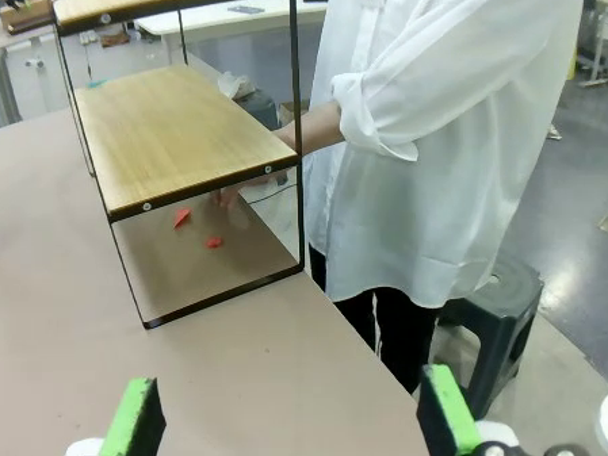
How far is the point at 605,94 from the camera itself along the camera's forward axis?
3.530 meters

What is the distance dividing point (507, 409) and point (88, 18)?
4.773 ft

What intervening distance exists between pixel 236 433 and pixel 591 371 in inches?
57.86

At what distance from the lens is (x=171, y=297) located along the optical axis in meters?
0.566

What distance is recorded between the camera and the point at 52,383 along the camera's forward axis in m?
0.457

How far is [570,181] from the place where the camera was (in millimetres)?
2385

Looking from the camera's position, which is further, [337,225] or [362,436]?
[337,225]

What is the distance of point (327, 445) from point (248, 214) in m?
0.379

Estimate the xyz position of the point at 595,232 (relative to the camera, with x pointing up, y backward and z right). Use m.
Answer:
(-0.009, -2.027, 1.375)

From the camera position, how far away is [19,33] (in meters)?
1.985

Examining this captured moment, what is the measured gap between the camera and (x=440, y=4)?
42.3 cm

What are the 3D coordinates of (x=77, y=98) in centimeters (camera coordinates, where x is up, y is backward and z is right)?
(20.6, -68.7, -34.8)

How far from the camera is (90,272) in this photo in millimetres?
602

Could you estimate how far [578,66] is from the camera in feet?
13.005

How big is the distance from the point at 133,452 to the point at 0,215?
0.776 m

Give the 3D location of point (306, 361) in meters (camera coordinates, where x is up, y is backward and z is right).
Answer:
(-0.137, -0.489, 0.004)

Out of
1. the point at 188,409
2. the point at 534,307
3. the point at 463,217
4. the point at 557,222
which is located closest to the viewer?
the point at 188,409

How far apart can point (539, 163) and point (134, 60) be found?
362.3 centimetres

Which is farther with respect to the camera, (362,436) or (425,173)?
(425,173)

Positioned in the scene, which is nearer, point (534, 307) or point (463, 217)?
point (463, 217)

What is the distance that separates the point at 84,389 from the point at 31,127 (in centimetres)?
79.1

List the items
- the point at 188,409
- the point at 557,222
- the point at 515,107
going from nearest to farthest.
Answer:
the point at 188,409
the point at 515,107
the point at 557,222

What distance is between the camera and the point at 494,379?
3.949ft
